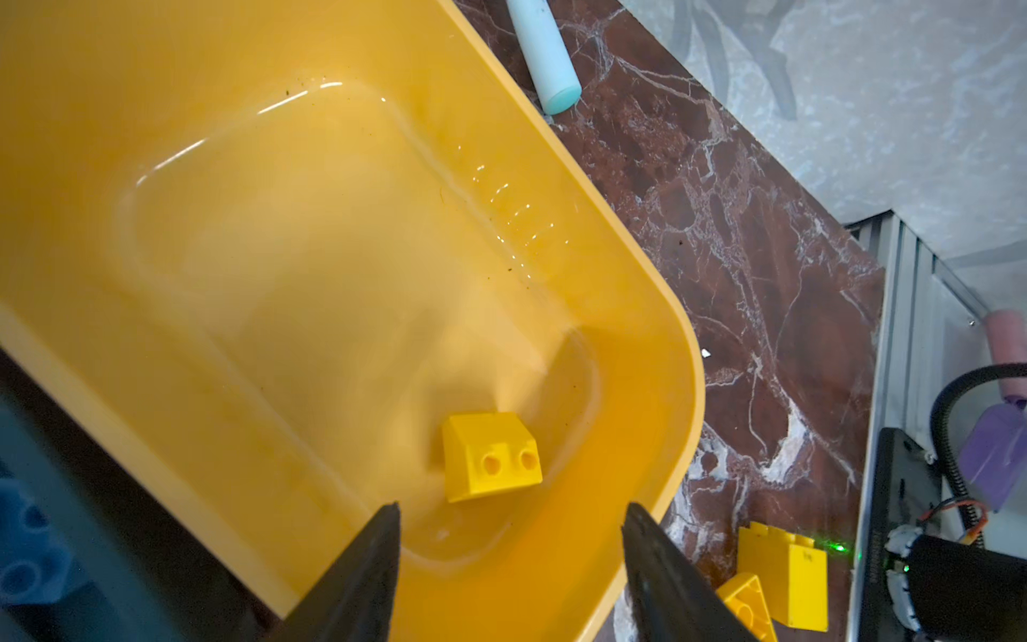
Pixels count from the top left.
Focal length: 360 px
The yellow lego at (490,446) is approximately 4.1 cm in width.
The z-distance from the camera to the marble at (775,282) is 28.8 cm.
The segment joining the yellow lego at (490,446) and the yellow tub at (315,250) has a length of 11.5 cm.
